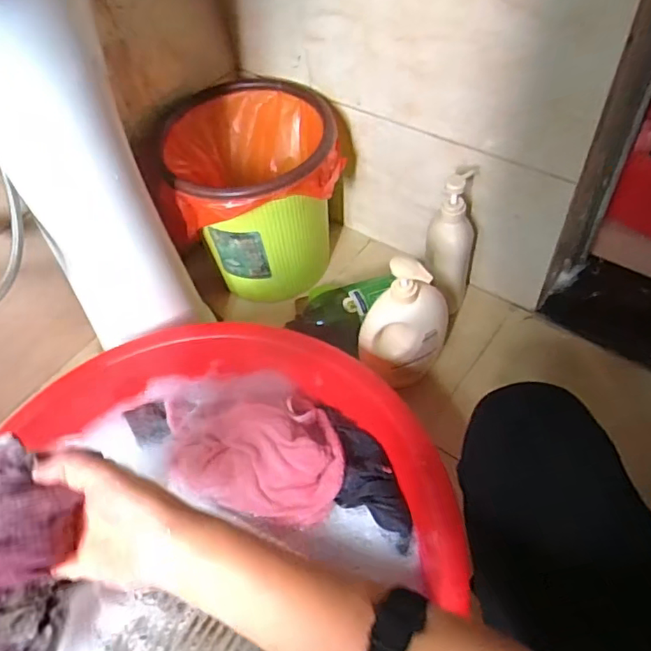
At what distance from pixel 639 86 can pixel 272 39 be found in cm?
53.5

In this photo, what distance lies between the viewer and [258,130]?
957mm

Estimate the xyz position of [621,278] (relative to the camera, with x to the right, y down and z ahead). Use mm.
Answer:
(510, -81, 967)

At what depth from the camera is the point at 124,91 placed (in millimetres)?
812

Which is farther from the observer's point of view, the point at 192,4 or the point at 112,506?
the point at 192,4

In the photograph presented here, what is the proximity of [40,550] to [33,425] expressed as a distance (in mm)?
411

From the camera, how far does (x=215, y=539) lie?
351 mm

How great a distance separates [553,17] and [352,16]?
270mm

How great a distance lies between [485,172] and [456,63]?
0.160m

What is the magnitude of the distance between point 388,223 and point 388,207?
0.036 metres

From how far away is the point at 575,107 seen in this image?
0.647m

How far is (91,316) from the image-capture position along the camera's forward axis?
0.881 meters

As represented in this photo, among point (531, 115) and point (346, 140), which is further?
point (346, 140)

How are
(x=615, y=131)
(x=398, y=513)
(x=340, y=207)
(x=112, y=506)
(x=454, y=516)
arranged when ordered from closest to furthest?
(x=112, y=506), (x=454, y=516), (x=398, y=513), (x=615, y=131), (x=340, y=207)

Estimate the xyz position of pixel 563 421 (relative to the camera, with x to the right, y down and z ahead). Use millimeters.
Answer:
(206, 83, 485)

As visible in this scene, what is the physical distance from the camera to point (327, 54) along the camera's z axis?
2.743ft

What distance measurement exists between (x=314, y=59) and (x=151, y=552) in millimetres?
754

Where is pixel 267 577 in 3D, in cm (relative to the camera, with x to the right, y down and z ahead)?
(-3.5, 15.2, 33.8)

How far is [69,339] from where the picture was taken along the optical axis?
946mm

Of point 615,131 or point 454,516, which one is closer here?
point 454,516

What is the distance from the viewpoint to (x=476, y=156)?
2.639 ft

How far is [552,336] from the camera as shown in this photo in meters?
0.919

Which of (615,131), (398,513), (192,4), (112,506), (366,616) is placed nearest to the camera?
(366,616)
